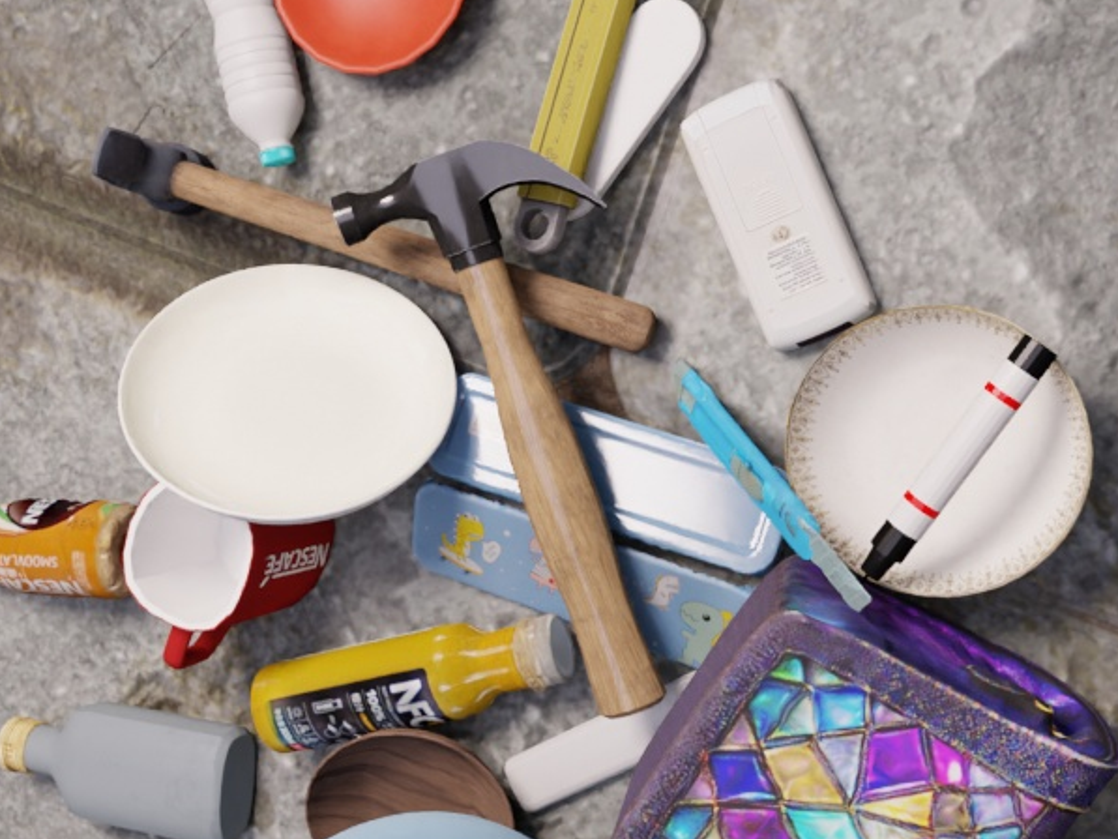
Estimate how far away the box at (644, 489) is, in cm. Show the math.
Endpoints: (432, 458), (754, 581)
Real size ≈ 18.8 cm
Apparent size = √((754 - 432)² + (581 - 458)²) = 345 px
Focal length ≈ 1720 px
Depth = focal length · real size / apparent size = 1720 · 18.8 / 345 = 93.7 cm
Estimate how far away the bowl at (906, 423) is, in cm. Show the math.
Endpoints: (782, 455), (1093, 455)
Real size ≈ 15.5 cm
Apparent size = 1093 - 782 = 311 px
Depth = focal length · real size / apparent size = 1720 · 15.5 / 311 = 85.7 cm
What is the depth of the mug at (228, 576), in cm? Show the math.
Endpoints: (122, 551), (332, 551)
Real size ≈ 12.0 cm
Apparent size = 332 - 122 = 210 px
Depth = focal length · real size / apparent size = 1720 · 12.0 / 210 = 98.3 cm
